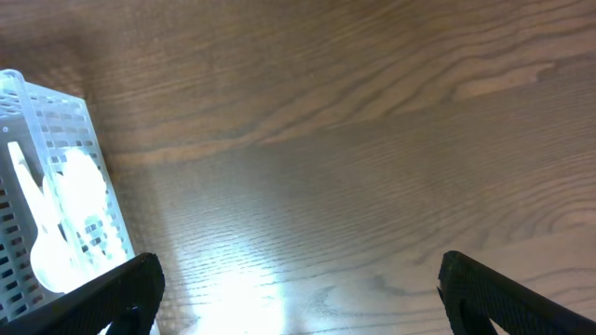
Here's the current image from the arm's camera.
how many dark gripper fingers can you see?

there are two.

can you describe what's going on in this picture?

a wooden surface with wavy grain fills most of the view, with a bright glare near the bottom. on the left there's part of a white container with a grid of holes, holding some white things, one of them shaped like a spoon. two dark gripper fingers poke in from the bottom corners.

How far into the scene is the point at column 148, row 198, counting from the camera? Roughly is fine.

34 cm.

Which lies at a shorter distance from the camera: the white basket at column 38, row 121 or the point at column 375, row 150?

The white basket at column 38, row 121.

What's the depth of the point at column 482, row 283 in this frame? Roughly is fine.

7 cm.

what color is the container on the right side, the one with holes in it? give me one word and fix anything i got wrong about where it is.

left

